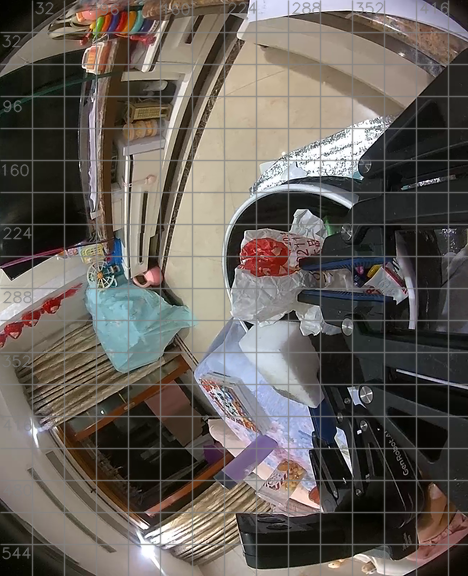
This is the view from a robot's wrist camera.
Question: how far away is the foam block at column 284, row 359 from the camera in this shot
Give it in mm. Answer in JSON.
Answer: {"estimate_mm": 137}

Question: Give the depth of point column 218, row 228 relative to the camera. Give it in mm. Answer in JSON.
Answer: {"estimate_mm": 1099}

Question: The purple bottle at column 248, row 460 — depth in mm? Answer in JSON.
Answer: {"estimate_mm": 445}

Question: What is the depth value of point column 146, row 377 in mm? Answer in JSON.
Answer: {"estimate_mm": 2442}

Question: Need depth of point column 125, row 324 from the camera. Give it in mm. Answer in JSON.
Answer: {"estimate_mm": 1722}

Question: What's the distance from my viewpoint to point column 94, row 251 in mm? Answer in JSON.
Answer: {"estimate_mm": 1362}

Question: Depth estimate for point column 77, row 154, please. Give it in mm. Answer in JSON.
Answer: {"estimate_mm": 721}

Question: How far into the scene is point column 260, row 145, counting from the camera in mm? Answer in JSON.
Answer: {"estimate_mm": 700}

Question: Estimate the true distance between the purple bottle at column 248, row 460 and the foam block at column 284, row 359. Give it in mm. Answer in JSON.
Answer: {"estimate_mm": 519}

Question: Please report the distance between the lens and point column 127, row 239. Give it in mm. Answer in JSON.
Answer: {"estimate_mm": 1310}

